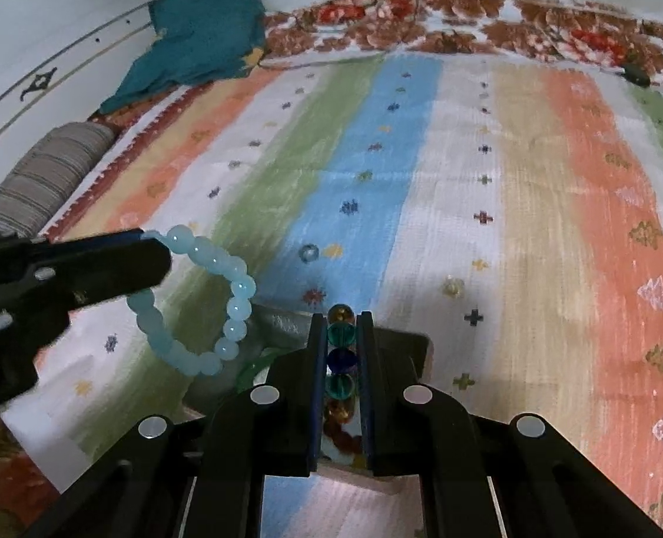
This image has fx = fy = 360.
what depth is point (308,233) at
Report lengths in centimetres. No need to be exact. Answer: ~38 cm.
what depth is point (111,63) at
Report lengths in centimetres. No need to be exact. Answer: ~87 cm.
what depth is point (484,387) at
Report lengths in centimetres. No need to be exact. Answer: ~24 cm.
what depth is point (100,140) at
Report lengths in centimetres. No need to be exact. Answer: ~64 cm.
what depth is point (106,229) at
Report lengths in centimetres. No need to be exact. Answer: ~46 cm.
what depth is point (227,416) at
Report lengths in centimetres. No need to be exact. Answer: ~7 cm.
